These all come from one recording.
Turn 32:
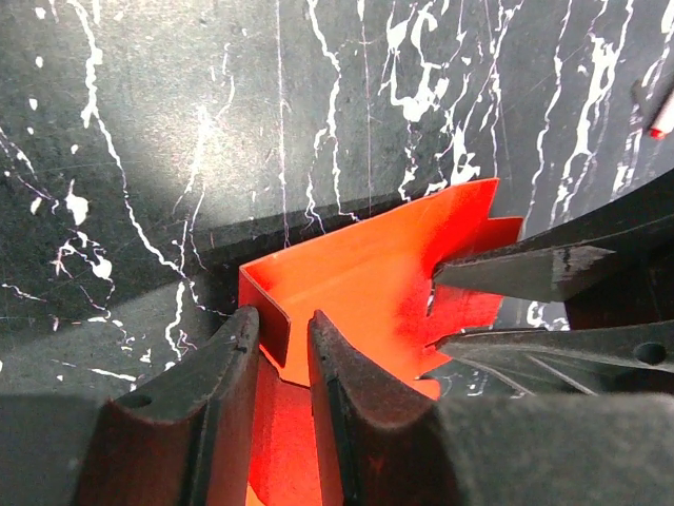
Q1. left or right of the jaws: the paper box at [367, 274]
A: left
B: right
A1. B

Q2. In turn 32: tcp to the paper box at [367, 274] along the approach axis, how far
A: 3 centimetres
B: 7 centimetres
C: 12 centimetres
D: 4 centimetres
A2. D

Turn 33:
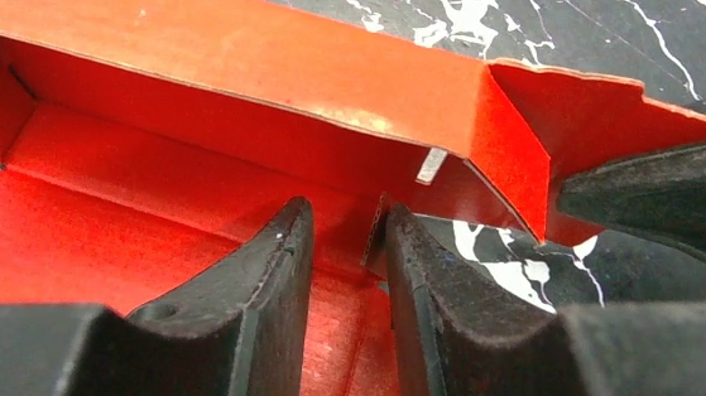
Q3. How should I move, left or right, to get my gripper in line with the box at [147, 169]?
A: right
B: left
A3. B

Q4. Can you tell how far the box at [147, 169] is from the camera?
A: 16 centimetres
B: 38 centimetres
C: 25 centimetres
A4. A

